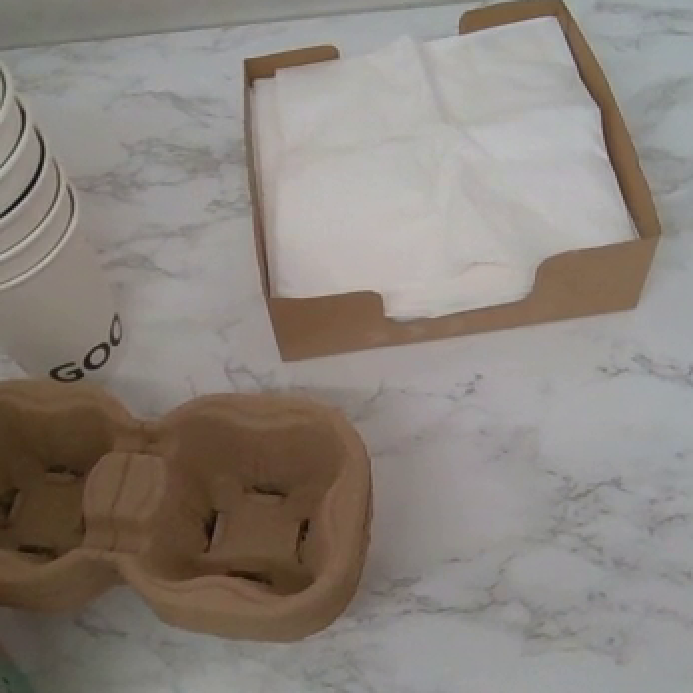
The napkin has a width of 19.8 centimeters.
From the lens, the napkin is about 45.0 centimeters away.
